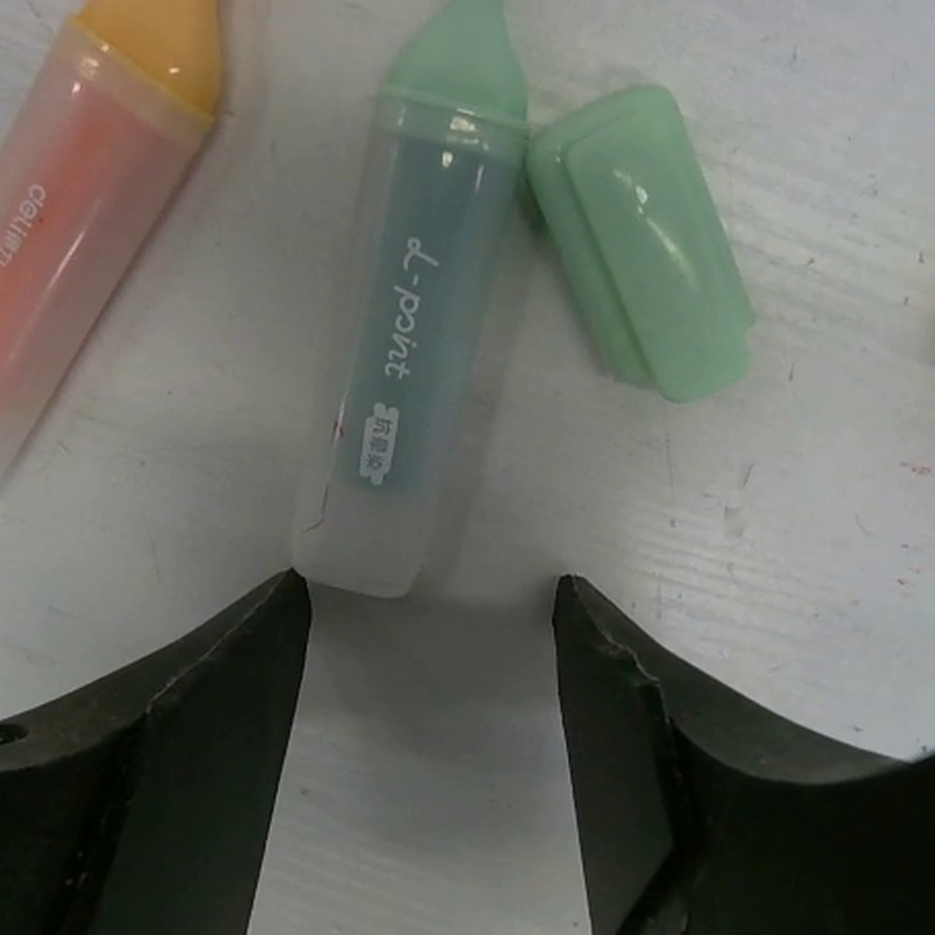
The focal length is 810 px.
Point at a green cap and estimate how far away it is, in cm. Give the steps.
Position in the image: (620, 190)
Edges: (590, 106), (699, 397)
Size in the image = √((699 - 590)² + (397 - 106)²) = 311 px
Actual size ≈ 4.5 cm
Depth = focal length · actual size / size in the image = 810 · 4.5 / 311 = 11.7 cm
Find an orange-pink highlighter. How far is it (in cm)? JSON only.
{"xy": [114, 124], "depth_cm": 11.7}
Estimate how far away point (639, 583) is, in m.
0.149
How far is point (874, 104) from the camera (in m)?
0.123
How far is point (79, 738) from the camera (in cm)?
7.5
